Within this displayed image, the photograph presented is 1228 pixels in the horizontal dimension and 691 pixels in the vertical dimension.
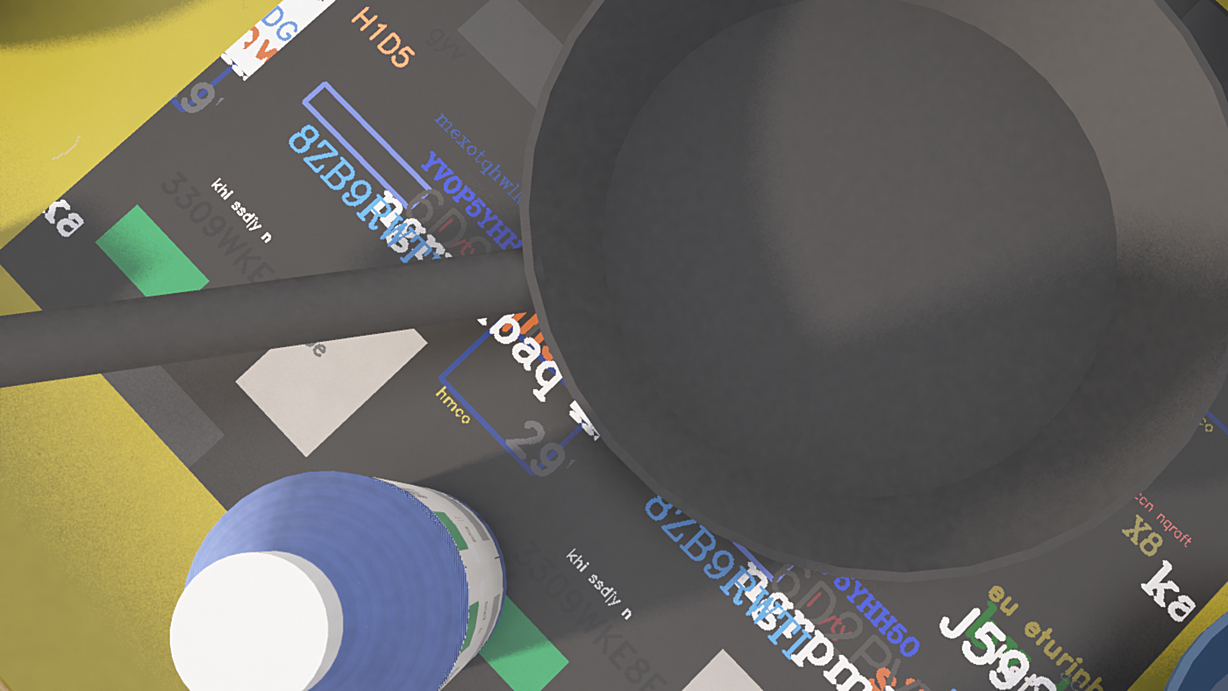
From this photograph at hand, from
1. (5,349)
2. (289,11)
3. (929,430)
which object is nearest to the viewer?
(5,349)

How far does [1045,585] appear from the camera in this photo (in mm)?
401

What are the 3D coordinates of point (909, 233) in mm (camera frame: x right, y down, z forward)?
(107, -40, 416)

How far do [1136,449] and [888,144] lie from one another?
13.6 centimetres

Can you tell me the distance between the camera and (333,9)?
43.2 centimetres

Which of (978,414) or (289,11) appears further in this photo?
(289,11)

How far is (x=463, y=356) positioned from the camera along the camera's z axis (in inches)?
16.23

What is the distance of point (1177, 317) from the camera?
38.8cm

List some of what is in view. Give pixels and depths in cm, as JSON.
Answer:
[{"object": "bottle", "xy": [343, 592], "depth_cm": 24.2}]

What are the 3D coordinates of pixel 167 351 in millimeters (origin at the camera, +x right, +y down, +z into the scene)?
(-136, 2, 350)

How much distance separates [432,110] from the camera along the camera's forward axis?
0.426 metres

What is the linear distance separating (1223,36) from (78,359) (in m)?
0.417

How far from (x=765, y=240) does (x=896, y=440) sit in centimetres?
8.5

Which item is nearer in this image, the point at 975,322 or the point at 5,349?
the point at 5,349

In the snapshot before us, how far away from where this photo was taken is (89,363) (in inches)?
13.60

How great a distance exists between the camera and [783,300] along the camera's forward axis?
0.412 m

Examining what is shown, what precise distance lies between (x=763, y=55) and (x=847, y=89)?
34mm

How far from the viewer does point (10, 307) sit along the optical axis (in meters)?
0.414
